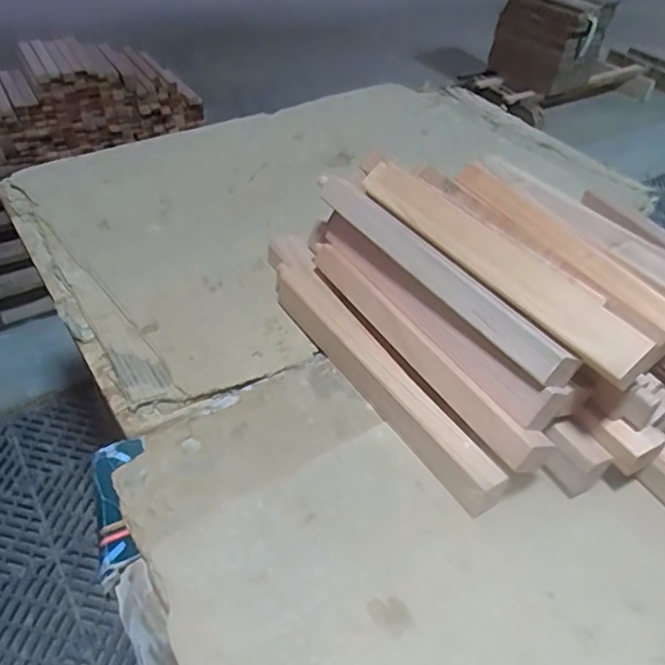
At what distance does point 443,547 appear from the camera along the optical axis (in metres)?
0.487

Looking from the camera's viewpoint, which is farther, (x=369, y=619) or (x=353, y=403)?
(x=353, y=403)

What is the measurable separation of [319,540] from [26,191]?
2.232 ft

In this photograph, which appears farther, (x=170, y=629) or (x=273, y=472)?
(x=273, y=472)

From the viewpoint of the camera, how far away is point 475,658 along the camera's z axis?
16.90 inches

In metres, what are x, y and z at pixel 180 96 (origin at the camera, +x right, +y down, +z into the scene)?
(-0.577, -0.896, 2.274)

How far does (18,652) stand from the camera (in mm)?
1132

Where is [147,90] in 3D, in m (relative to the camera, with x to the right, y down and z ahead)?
(-0.670, -0.875, 2.168)

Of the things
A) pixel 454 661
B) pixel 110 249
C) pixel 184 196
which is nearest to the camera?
pixel 454 661

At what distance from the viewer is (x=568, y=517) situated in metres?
0.518

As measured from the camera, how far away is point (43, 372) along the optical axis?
160.5 centimetres

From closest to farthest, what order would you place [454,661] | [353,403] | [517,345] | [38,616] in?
[454,661] → [517,345] → [353,403] → [38,616]

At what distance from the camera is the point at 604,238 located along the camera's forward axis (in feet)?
2.071

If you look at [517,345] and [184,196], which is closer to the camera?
[517,345]

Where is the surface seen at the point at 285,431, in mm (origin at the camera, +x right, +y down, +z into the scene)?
(-44, 93, 565)

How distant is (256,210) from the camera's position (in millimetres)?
861

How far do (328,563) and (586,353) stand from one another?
0.265 meters

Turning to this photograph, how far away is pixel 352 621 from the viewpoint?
44.3 centimetres

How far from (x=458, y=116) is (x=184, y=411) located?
80.2cm

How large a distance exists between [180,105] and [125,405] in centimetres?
198.8

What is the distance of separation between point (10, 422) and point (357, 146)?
1078 mm

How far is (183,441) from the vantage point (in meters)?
0.549

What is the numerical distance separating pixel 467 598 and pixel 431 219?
360 mm
